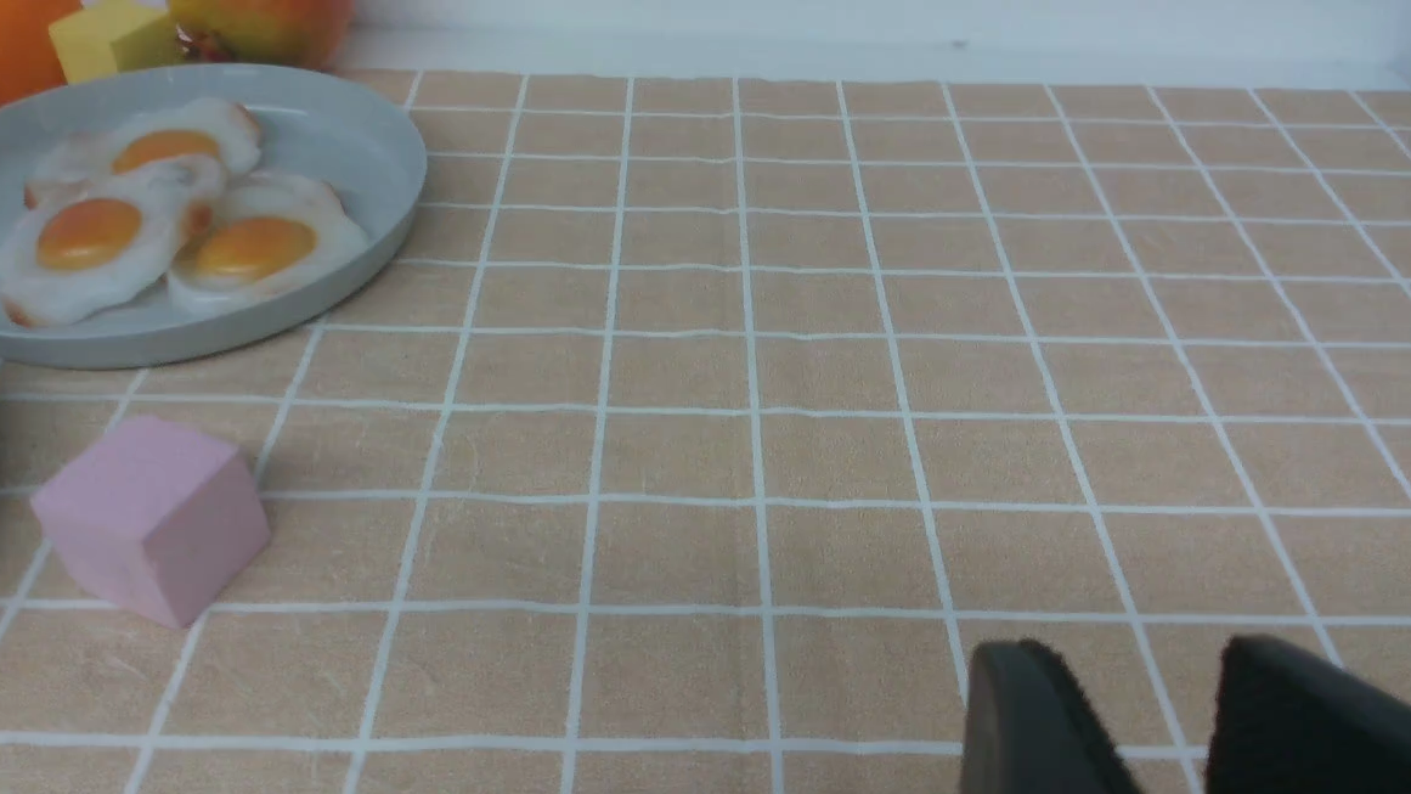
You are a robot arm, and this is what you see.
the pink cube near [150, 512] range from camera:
10.2 in.
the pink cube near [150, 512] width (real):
2.1 in.
